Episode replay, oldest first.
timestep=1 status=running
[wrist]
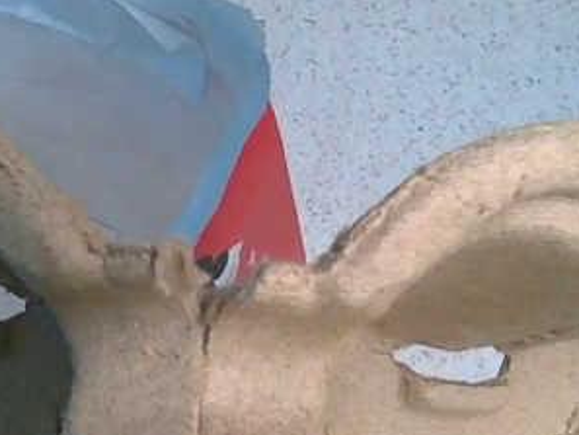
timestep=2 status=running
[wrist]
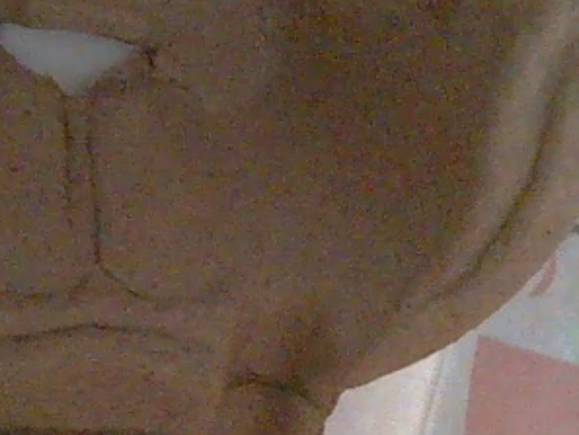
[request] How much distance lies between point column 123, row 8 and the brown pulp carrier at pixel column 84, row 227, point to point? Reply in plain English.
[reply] Approximately 3.4 centimetres.
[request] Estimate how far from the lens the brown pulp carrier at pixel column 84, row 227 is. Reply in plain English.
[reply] I'd say 9.5 centimetres.
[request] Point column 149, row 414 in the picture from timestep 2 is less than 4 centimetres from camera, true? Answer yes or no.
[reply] no
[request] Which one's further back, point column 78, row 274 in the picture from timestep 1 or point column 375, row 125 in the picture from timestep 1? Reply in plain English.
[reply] It's point column 375, row 125 in the picture from timestep 1.
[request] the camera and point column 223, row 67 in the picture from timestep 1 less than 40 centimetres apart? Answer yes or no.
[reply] yes
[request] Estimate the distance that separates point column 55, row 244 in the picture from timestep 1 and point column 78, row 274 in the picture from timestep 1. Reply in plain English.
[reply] I'd say 0.3 centimetres.
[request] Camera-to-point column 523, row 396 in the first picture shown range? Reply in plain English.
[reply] The camera is 12.2 centimetres from point column 523, row 396 in the first picture shown.
